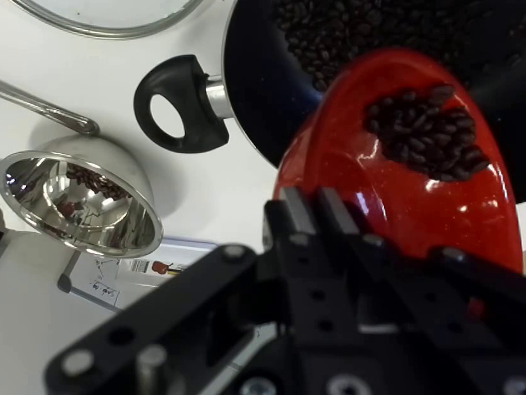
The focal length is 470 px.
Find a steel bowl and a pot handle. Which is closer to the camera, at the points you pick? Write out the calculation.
Steel bowl: at (92, 211), depth ≈ 59.1 cm
Pot handle: at (174, 81), depth ≈ 31.3 cm
Comparison: 31.3 < 59.1
Answer: pot handle
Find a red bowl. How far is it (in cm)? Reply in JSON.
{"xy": [425, 212], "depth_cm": 22.7}
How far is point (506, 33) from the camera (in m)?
0.341
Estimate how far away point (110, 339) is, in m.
0.092
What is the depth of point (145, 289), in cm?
65.3
